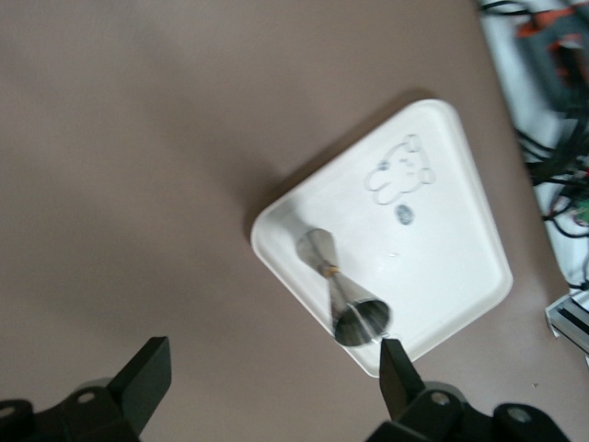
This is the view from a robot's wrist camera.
closer to camera: the jigger at (343, 296) or the cream tray at (442, 262)?

The jigger

For this image, is the surface at (43, 74) less than 460 mm away from the camera? Answer yes or no.

Yes

Work out how far the surface at (296, 198) is from the camera's viewpoint.

328 mm

From the camera's point of view, how much farther is the surface at (548, 316) than the surface at (395, 166)?

183 mm

Need depth of the surface at (191, 136) from the camera.

283 mm

What's the 3D distance the cream tray at (442, 262) to the surface at (191, 136)?

310 mm

Is the distance from the camera to the surface at (175, 131) greater than the distance to the surface at (190, 245)? Answer yes or no.

No

Straight-line distance, the jigger at (343, 296) to the surface at (296, 198)?

107 mm

